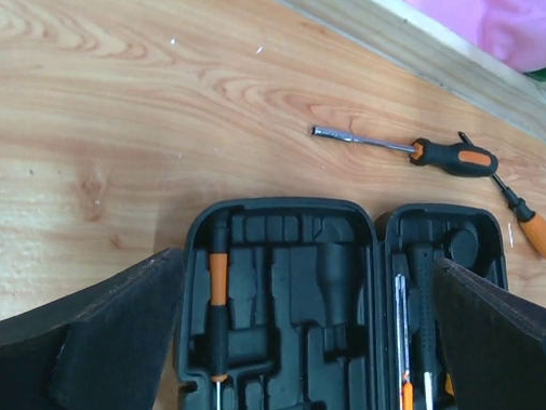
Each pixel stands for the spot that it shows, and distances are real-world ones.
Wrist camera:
[INFO] the spot at <271, 139> / the spot at <407, 15> distance: 5.6 inches
[INFO] distance camera to the spot at <430, 147>: 14.1 inches
[INFO] the spot at <20, 328> distance to camera: 3.2 inches
[INFO] the spot at <301, 182> distance from lens: 12.8 inches
[INFO] the spot at <496, 389> distance from the spot at <301, 182>: 9.6 inches
[INFO] distance from the spot at <430, 147> to the spot at <278, 406>: 9.5 inches
[INFO] depth of the spot at <407, 15>: 12.6 inches
